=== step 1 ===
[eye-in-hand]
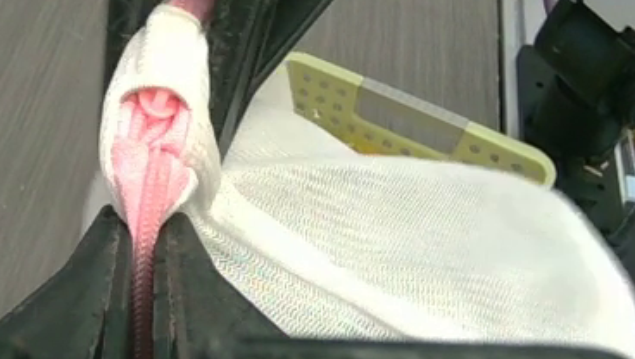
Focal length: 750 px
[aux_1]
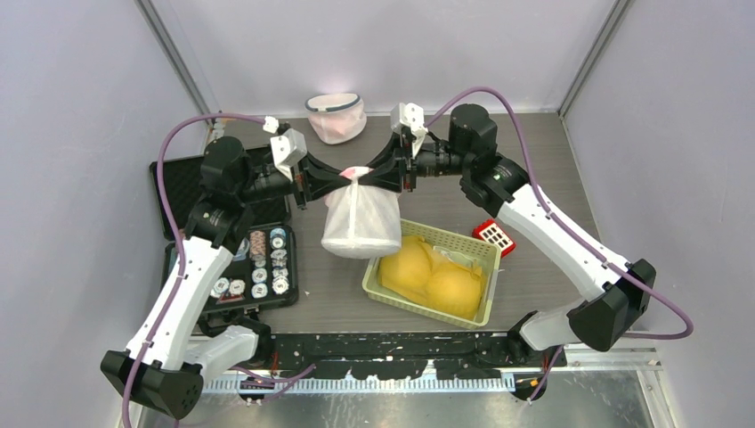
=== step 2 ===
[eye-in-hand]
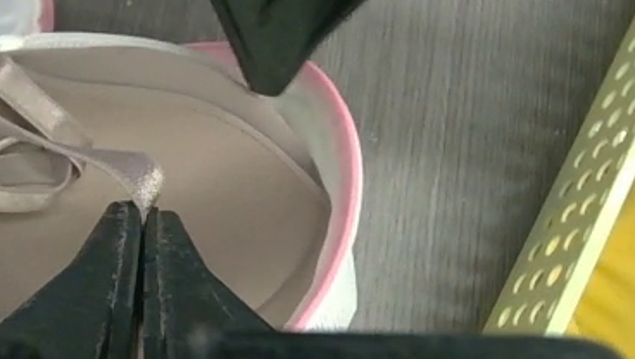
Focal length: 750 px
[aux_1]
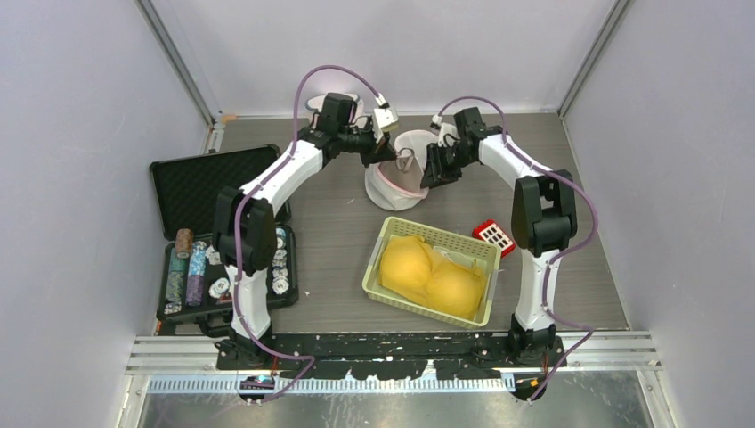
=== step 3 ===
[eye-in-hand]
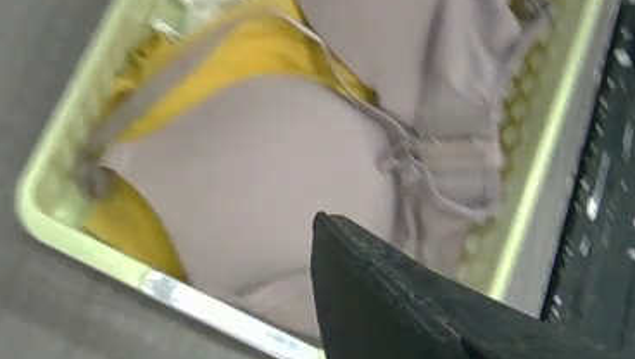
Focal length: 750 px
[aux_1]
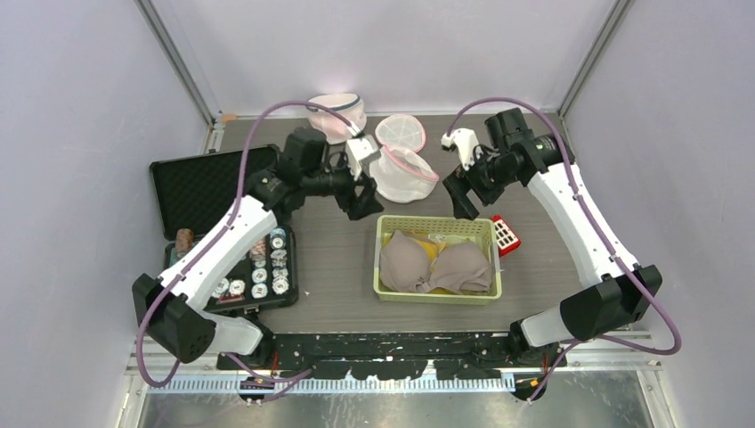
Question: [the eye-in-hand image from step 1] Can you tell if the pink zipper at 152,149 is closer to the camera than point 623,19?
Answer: yes

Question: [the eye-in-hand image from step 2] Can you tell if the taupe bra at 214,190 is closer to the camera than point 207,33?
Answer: yes

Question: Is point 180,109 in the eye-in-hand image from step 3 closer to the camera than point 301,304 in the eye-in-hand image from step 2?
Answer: no

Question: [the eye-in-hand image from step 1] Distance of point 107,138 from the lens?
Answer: 5.2 inches

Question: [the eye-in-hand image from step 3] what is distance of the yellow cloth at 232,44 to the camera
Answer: 15.2 inches

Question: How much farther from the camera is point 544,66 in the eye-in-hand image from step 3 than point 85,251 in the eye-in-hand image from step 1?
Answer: 11.1 inches

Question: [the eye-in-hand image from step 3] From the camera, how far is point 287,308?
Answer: 13.1 inches

